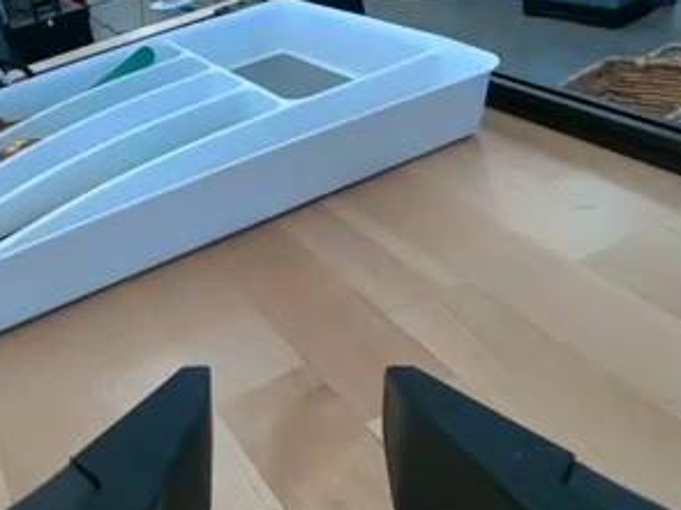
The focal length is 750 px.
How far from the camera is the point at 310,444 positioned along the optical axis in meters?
0.303

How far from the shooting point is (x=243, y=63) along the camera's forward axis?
2.320 ft

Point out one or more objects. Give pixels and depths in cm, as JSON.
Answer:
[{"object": "tray", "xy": [192, 188], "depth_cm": 41.6}]

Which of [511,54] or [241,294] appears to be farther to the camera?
[511,54]

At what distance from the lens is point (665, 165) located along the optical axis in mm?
451

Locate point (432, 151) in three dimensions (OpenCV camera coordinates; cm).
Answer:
(5.8, -6.8, 50.9)

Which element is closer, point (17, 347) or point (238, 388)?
point (238, 388)

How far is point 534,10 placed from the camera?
3.513 meters

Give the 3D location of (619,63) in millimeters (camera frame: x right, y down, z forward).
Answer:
(785, -547, 2294)

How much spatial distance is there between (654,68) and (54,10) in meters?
1.868

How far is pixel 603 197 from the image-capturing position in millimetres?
433

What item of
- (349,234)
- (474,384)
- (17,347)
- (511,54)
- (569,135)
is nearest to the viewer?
(474,384)

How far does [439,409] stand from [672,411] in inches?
9.46

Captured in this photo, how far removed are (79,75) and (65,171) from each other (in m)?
0.173

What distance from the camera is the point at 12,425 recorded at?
1.080 feet

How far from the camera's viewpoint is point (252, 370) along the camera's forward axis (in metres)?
0.345

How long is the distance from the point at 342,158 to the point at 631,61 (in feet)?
6.697

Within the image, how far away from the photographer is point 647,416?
0.298 m
